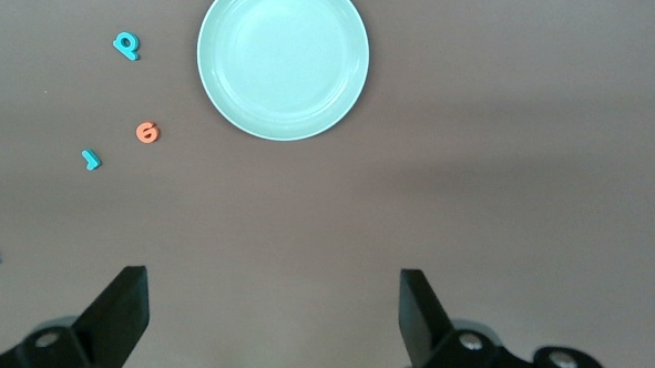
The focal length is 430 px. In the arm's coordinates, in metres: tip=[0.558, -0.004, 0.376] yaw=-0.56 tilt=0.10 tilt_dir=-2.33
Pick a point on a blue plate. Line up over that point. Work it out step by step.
Blue plate: at (283, 42)
Spot straight below the gripper: (300, 107)
Error right in the picture ~ -0.018 m
Error up in the picture ~ 0.078 m
Picture right, in the arm's axes = (cos(yaw), sin(yaw)) = (cos(-0.56), sin(-0.56)) = (0.847, -0.531)
Picture up, in the arm's axes = (-sin(yaw), cos(yaw)) = (0.531, 0.847)
Move = error right * picture right + error up * picture up = -0.018 * (0.847, -0.531) + 0.078 * (0.531, 0.847) = (0.026, 0.076) m
Goal = tip + move = (0.558, -0.004) + (0.026, 0.076) = (0.584, 0.072) m
Length of the move = sqrt(0.026**2 + 0.076**2) = 0.080 m
Lined up to begin with (within 0.02 m)? 0.080 >= 0.02, so no
